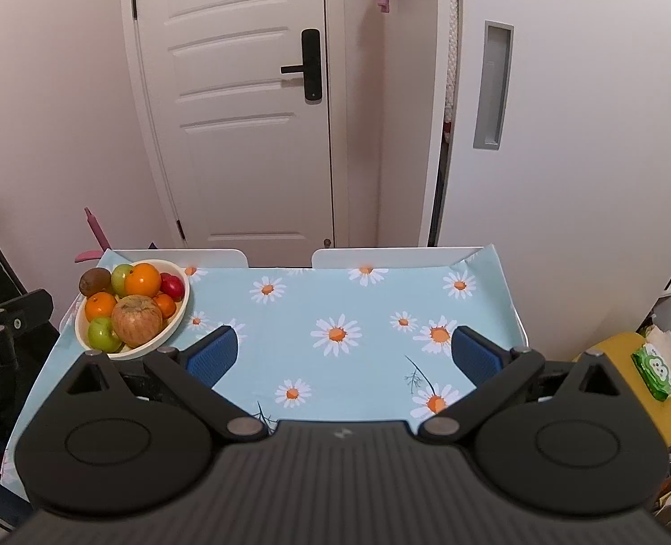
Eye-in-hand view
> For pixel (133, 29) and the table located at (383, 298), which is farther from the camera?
Pixel (133, 29)
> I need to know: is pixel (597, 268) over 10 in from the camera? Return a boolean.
True
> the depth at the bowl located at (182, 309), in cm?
41.3 cm
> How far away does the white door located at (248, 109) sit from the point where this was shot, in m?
1.150 m
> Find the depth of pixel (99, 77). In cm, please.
83.0 cm
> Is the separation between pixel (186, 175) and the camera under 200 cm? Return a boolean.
True
